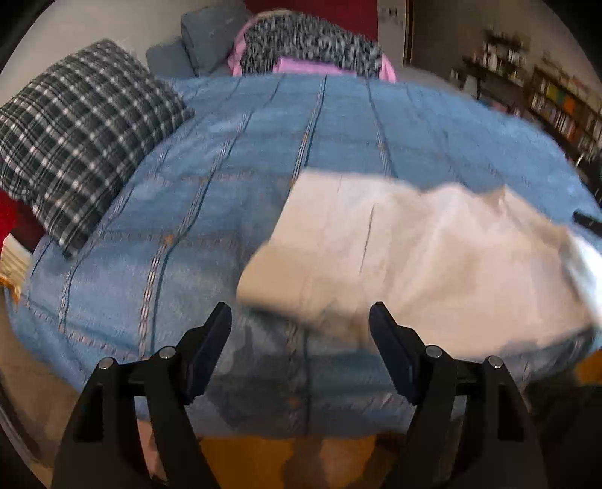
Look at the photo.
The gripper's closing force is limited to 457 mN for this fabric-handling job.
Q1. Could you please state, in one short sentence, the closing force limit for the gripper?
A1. The gripper's closing force limit is 457 mN.

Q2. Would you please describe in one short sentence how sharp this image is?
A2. The image is somewhat soft and blurry, especially in the background.

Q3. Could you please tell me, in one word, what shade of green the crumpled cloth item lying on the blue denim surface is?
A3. Cream

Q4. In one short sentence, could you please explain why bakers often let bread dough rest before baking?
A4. Resting lets the yeast produce gas, so the dough rises and the bread turns out lighter.

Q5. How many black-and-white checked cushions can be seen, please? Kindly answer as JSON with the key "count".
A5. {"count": 1}

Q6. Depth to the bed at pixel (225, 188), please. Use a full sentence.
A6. Judging by eye, the bed at pixel (225, 188) is 27.8 cm from the camera.

